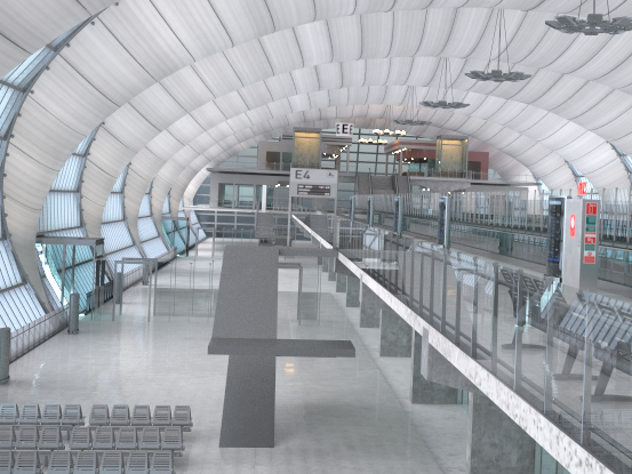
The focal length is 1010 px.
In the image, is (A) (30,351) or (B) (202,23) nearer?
(A) (30,351)

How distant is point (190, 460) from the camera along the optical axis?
1012 inches

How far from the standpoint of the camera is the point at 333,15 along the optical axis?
5014 cm

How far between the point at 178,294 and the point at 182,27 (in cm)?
1429

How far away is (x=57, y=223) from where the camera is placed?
58846mm

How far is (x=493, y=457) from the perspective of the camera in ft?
78.6

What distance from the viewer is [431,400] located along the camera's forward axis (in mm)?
33939

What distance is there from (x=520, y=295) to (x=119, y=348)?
36.5m

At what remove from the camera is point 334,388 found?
35.7m

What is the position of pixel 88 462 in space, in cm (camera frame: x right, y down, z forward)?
(-488, 486, 2281)

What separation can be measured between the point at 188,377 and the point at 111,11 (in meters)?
16.1

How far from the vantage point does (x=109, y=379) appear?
119 ft

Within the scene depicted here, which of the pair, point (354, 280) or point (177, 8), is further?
point (354, 280)

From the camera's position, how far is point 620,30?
40926 mm

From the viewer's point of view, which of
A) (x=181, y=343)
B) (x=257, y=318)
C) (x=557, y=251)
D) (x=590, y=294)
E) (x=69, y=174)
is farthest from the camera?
(x=69, y=174)

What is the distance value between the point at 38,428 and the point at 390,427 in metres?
9.66

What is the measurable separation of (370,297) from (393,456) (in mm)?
5160

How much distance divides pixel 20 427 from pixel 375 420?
10.0 metres

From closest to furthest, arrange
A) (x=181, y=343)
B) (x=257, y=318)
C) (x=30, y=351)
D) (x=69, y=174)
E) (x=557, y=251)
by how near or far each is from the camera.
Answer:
(x=557, y=251) → (x=257, y=318) → (x=30, y=351) → (x=181, y=343) → (x=69, y=174)

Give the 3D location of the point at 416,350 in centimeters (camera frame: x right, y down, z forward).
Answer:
(337, 378, 3384)

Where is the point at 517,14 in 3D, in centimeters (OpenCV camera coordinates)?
(1251, -1390, 6186)

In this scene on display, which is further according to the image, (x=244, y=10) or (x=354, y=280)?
(x=354, y=280)

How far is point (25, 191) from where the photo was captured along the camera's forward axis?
47654 mm
